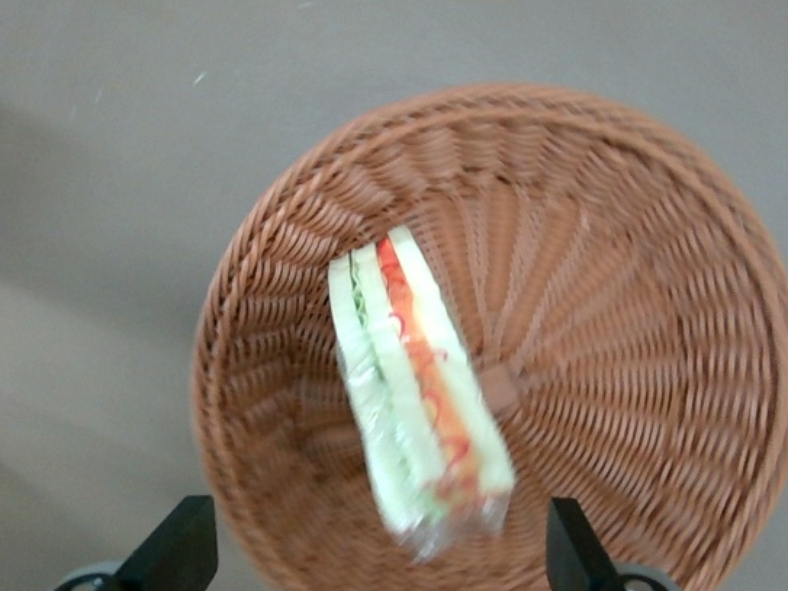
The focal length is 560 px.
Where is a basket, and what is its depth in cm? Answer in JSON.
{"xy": [613, 278], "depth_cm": 30.4}
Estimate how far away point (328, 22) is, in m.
0.30
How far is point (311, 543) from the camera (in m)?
0.29
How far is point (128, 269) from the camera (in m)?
0.32
